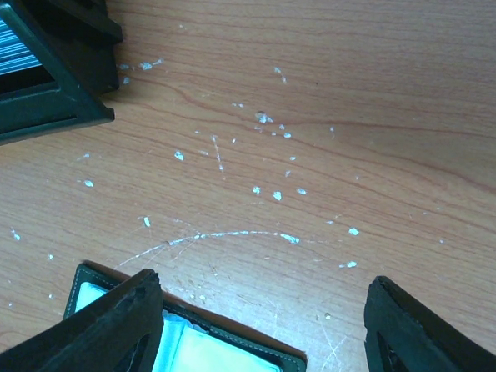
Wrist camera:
- Along the viewing direction, how far away is the card holder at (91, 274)?
[1] 0.209 m
[2] 0.920 m
[3] 0.438 m
[4] 0.099 m
- [1] 0.209 m
- If you want to line up with the card holder, is it a left or a right move?
[1] left
[2] right
- [1] left
